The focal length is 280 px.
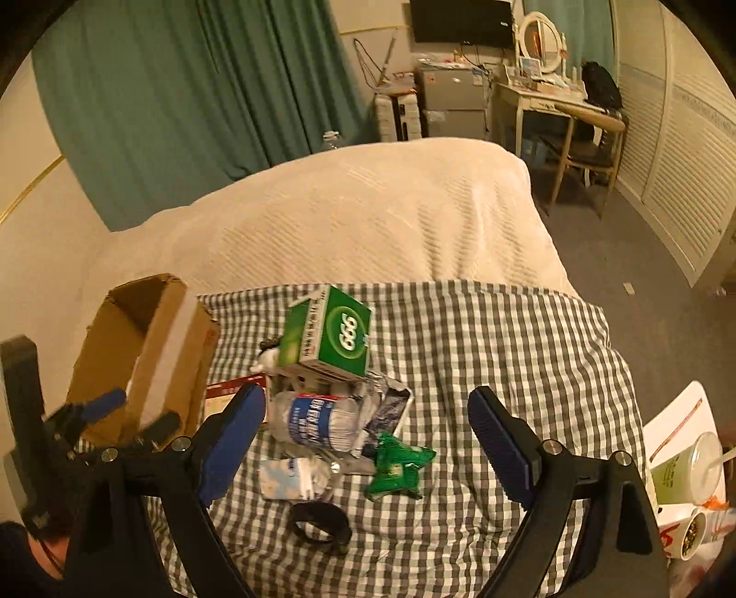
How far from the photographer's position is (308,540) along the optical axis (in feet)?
0.74

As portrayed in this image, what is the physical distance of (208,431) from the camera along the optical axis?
7.4cm

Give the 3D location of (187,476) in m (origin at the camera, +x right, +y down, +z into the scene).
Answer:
(-0.050, 0.047, 0.055)

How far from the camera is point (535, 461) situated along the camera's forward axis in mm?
65

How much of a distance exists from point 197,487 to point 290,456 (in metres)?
0.28

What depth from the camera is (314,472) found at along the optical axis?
0.27 metres

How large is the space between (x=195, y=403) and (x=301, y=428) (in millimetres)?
193

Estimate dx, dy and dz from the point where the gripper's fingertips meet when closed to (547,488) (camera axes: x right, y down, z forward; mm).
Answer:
(47, 13, -76)

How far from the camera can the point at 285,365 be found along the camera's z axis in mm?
305

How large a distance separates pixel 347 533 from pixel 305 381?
189mm

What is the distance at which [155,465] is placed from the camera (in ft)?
0.18

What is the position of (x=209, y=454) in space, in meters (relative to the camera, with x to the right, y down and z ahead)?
(-0.047, 0.044, 0.065)

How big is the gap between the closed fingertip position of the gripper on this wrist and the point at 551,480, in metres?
0.09

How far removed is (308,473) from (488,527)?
0.20 m

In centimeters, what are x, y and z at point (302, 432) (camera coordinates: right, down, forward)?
(-7.1, 13.6, 27.8)

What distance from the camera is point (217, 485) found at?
0.207ft

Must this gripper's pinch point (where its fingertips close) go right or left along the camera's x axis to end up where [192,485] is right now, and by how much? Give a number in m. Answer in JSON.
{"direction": "left", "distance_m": 0.049}

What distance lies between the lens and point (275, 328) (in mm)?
406

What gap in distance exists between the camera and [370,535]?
230 millimetres

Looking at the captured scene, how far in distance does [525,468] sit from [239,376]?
15.24 inches

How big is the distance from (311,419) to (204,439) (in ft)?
0.73
